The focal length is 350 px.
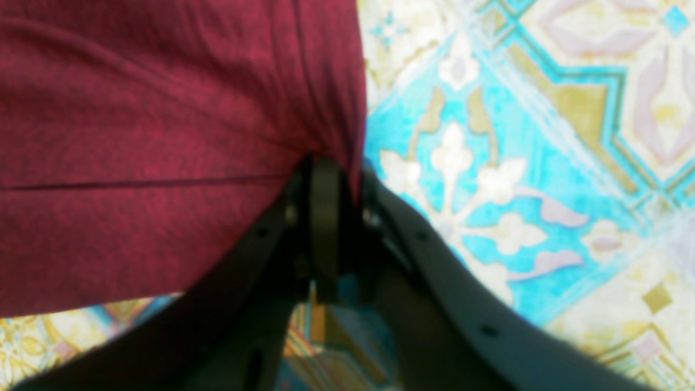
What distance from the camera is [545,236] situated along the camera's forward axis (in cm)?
10.9

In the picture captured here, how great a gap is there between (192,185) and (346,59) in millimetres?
65

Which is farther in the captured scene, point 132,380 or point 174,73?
point 174,73

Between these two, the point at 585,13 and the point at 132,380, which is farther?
the point at 585,13

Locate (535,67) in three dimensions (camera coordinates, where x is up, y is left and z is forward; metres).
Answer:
(0.039, -0.057, 0.107)

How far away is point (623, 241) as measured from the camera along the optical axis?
0.347 ft

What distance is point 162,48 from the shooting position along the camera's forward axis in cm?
11.3

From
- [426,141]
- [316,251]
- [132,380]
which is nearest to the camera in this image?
[132,380]

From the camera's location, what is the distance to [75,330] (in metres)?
0.131

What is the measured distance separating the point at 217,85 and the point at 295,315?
0.084 metres

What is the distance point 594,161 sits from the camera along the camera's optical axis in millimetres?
106

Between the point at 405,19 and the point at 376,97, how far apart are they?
26 millimetres

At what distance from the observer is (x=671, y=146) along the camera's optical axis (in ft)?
0.336

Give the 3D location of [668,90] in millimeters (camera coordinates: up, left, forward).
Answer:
(31, -93, 102)

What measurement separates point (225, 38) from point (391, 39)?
0.053 metres

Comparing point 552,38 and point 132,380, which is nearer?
point 132,380

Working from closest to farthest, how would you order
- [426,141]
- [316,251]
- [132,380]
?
[132,380]
[316,251]
[426,141]

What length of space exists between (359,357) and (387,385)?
0.045 feet

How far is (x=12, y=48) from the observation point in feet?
0.384

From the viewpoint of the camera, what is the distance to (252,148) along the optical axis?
11.4cm

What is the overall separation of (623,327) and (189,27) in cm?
16.6

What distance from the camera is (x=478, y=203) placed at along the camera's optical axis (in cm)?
11.2

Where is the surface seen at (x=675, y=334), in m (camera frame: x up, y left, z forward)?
(-0.042, -0.100, 0.105)
